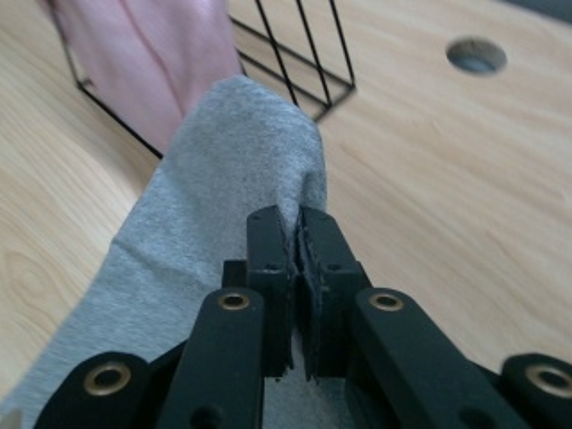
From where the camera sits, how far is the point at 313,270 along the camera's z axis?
0.082m

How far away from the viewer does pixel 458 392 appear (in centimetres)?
5.0

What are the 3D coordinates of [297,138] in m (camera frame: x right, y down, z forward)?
(0.003, -0.024, 0.125)

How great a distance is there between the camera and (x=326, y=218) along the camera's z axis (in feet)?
0.341

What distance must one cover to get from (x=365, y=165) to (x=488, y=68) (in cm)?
15.3

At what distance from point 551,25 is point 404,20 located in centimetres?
12.8

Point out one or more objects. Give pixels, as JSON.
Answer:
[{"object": "grey hat", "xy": [226, 188]}]

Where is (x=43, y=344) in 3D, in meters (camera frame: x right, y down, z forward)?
(-0.147, 0.079, 0.223)

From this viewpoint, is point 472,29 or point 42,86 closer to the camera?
point 42,86

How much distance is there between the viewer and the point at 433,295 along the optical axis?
9.49 inches

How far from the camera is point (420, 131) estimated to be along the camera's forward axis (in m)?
0.308

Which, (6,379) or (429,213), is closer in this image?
(6,379)

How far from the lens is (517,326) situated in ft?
0.763

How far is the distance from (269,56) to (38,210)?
234 millimetres

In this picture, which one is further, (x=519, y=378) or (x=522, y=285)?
(x=522, y=285)

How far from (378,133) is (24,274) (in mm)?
274

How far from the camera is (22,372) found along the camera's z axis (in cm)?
21.5

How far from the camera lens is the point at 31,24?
1.275 ft
